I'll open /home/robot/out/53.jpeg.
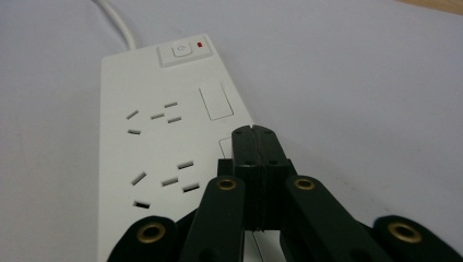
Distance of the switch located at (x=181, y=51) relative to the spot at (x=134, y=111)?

I'd say 2.3 inches.

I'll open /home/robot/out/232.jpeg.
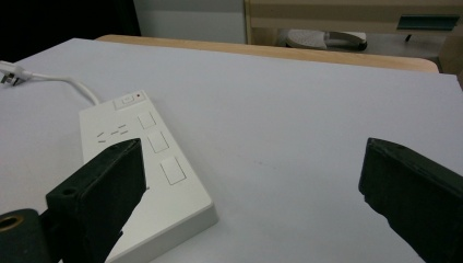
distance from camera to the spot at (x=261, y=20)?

It's about 56.0 inches away.

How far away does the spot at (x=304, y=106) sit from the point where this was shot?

Roughly 11.6 inches from the viewpoint.

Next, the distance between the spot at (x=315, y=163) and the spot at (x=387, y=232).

It's about 3.0 inches.

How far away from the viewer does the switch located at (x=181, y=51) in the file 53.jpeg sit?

Approximately 6.8 inches.

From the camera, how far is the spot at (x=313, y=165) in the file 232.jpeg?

Looks like 8.7 inches.

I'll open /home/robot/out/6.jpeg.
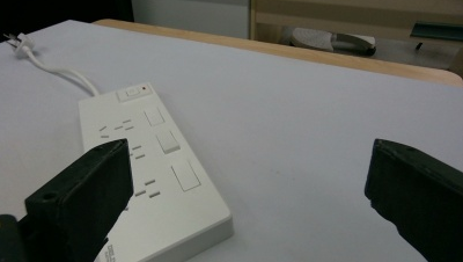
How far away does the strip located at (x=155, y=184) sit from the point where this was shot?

7.4 inches or so.

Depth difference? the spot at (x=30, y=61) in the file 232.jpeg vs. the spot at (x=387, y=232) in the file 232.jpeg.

14.0 inches more distance.

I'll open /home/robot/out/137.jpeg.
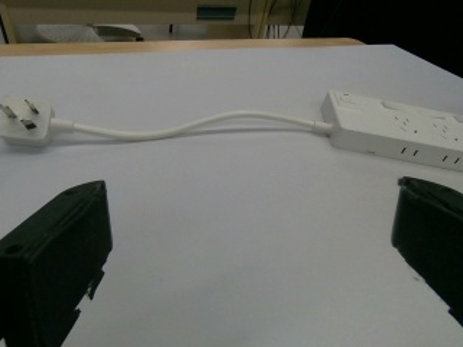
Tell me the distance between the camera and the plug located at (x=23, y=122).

Close to 8.8 inches.

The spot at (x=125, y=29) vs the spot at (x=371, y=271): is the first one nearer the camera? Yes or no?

no

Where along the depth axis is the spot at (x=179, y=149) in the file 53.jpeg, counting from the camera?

About 4.8 inches.

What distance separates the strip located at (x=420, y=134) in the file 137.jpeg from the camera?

Around 13.0 inches.

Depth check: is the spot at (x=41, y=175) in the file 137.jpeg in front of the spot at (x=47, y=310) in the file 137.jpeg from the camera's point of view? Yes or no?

no

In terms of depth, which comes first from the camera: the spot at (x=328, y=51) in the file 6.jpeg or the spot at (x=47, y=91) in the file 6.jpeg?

The spot at (x=47, y=91) in the file 6.jpeg is nearer the lens.

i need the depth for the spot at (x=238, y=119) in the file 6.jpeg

Approximately 11.3 inches.

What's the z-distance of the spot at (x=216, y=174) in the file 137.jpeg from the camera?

Maybe 10.3 inches.

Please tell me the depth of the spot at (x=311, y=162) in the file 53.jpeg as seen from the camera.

Maybe 5.6 inches.

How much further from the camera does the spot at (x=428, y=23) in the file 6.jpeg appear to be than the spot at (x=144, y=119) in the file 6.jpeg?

35.6 inches.

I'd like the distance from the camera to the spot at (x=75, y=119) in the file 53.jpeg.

It's roughly 6.8 inches from the lens.

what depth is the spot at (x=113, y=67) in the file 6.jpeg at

The camera is 15.6 inches from the spot at (x=113, y=67) in the file 6.jpeg.

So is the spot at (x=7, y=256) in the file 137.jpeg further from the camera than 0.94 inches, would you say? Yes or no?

yes

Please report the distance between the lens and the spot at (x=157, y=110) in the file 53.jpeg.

I'd estimate 5.6 inches.

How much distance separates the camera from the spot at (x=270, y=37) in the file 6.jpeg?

Depth: 68.8 inches.

